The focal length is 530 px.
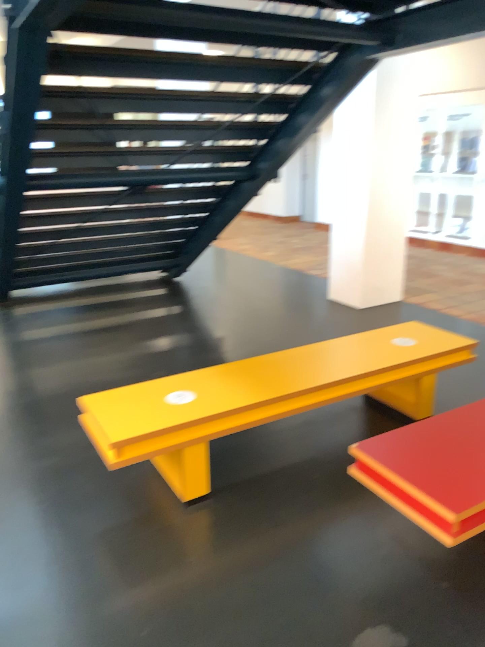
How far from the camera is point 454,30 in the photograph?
286cm

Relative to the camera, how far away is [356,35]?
3.04 meters

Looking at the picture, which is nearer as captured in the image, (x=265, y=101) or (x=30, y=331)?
(x=265, y=101)

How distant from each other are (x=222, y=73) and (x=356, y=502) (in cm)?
274

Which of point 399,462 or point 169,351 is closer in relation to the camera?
point 399,462

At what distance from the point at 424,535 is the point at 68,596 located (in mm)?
1450

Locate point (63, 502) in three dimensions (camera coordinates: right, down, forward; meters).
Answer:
(-0.84, 0.87, 2.50)

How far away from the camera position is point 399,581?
6.64 ft

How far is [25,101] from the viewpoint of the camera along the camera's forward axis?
2930 mm

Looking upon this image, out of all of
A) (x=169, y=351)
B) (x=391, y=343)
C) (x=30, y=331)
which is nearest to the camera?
(x=391, y=343)

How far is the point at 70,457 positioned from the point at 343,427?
60.9 inches

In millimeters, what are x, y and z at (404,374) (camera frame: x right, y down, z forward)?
(911, 322, 2990)

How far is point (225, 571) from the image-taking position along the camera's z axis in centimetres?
209

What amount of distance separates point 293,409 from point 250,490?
446 mm

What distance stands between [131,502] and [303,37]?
2610mm

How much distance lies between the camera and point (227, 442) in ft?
9.53

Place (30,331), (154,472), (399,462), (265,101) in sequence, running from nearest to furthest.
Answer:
(399,462)
(154,472)
(265,101)
(30,331)

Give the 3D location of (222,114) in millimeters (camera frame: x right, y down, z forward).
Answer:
(-140, -1479, 3902)

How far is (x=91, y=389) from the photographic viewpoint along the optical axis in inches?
145

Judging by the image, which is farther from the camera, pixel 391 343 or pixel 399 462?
pixel 391 343

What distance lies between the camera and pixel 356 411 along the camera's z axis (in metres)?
3.35

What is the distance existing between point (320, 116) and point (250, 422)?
2417mm

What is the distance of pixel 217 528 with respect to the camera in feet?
7.65
